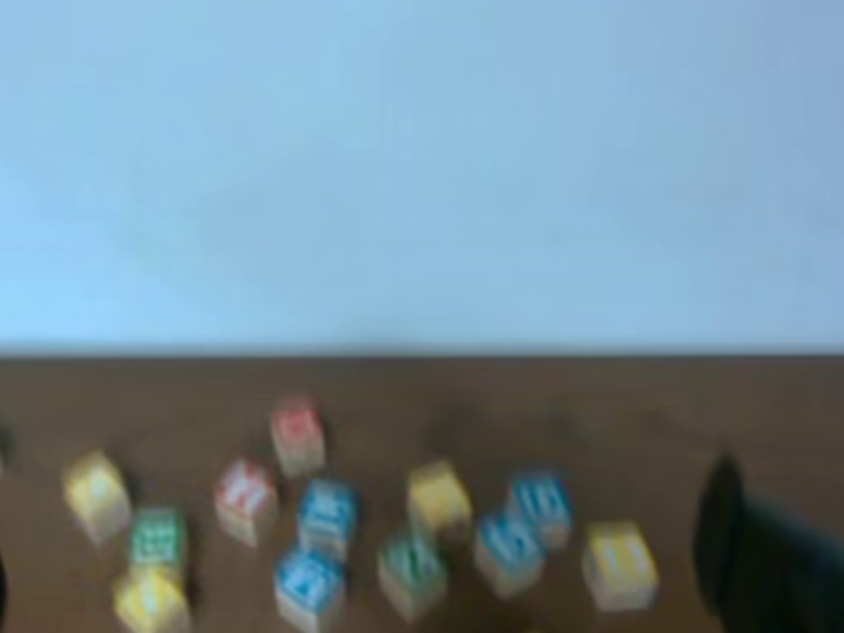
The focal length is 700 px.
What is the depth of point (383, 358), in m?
0.60
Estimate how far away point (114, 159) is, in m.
0.49
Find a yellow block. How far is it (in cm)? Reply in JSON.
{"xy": [439, 499], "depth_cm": 44.3}
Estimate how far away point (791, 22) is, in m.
0.42
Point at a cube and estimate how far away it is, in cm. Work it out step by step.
Pixel: (620, 565)
Edge pixels: (584, 566), (654, 566)
Apparent size = 654 - 584 = 70 px
Physical size ~ 3.9 cm
Distance from the camera = focal length * physical size / apparent size = 700 * 3.9 / 70 = 39.0 cm
